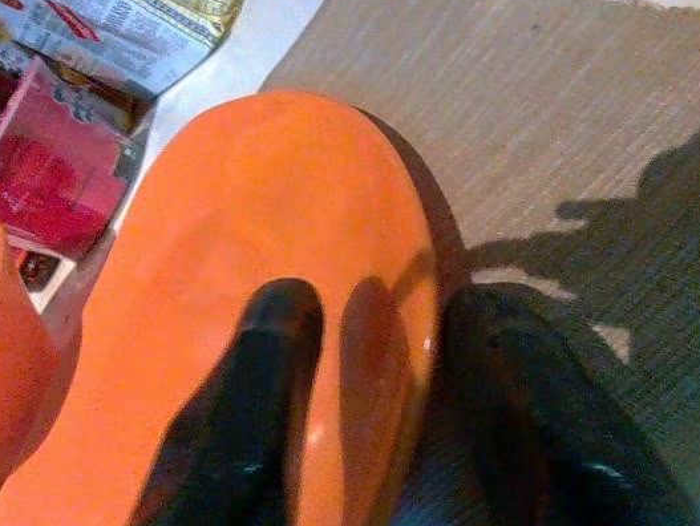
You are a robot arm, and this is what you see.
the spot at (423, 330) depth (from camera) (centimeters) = 10.3
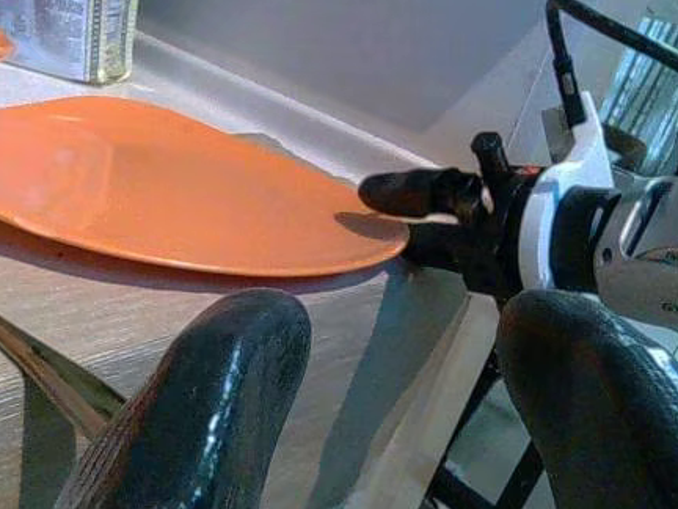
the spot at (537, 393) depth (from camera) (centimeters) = 9.1
